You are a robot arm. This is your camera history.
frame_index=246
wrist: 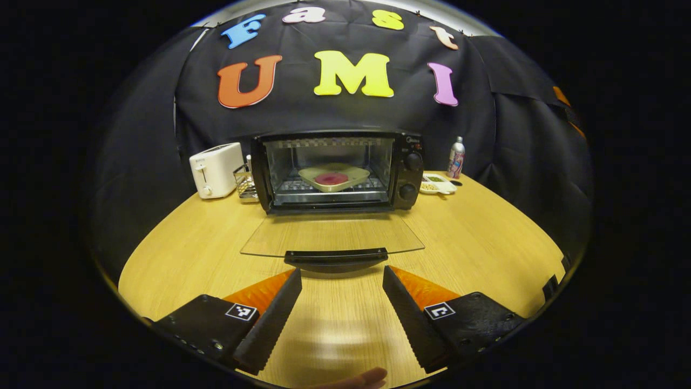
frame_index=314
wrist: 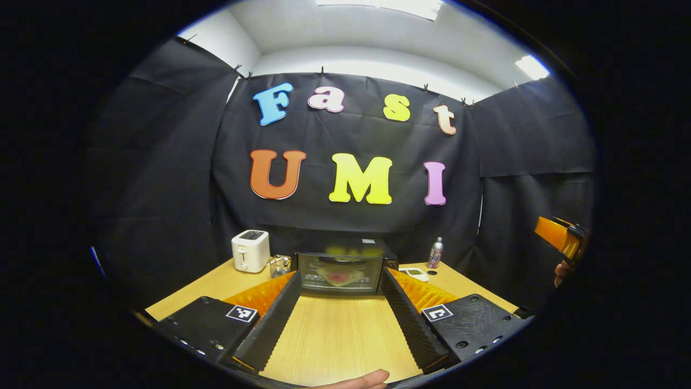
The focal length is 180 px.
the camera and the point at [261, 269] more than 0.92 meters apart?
no

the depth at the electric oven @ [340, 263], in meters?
0.450 meters

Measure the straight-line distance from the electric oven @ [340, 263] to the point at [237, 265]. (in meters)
0.416 meters

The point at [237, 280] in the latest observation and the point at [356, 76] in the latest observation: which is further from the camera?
the point at [356, 76] in the latest observation

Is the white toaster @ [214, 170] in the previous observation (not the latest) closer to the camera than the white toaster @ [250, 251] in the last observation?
yes

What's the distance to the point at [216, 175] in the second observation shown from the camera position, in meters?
0.733 meters

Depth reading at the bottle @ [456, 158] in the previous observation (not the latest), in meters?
0.504 meters

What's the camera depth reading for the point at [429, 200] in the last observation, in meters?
0.857 meters

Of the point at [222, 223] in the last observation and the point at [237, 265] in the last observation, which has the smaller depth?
the point at [237, 265] in the last observation

